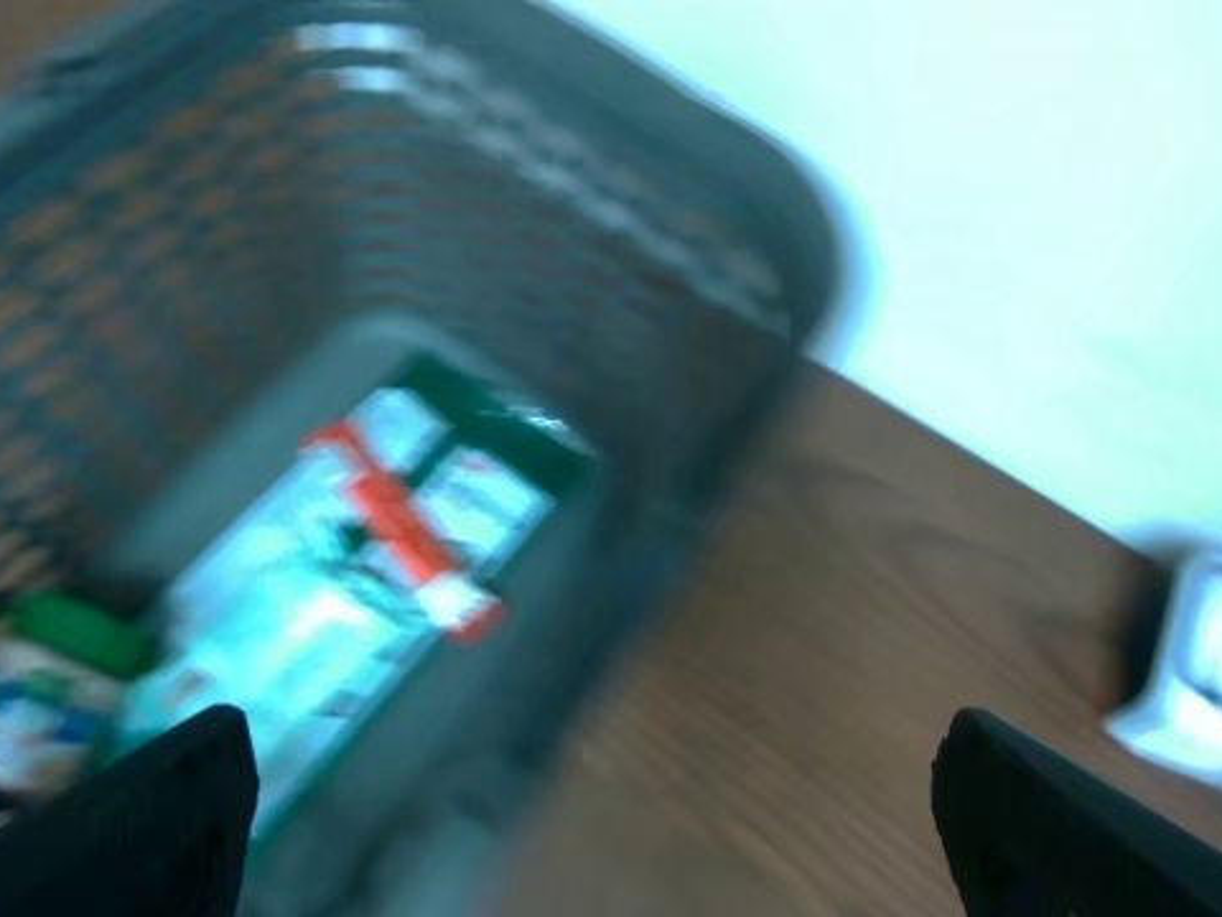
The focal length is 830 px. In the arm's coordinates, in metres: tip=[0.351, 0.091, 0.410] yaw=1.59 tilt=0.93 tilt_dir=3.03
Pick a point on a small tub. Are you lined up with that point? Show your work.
Small tub: pixel (11, 714)
Where the gripper would land if lowered vertically: (486, 820)
Gap right in the picture ≈ -0.205 m
Gap up in the picture ≈ 0.048 m
Picture right, in the arm's axes = (cos(yaw), sin(yaw)) = (cos(1.59), sin(1.59)) = (-0.019, 1.000)
Picture up, in the arm's axes = (-sin(yaw), cos(yaw)) = (-1.000, -0.019)
Move = gap right × picture right + gap up × picture up = -0.205 × (-0.019, 1.000) + 0.048 × (-1.000, -0.019) = (-0.044, -0.206) m
Target = tip + move = (0.351, 0.091) + (-0.044, -0.206) = (0.307, -0.115) m
Distance to move = √((-0.044)² + (-0.206)²) = 0.211 m
Lined up (within 0.02 m)? 0.211 ≥ 0.02, so no
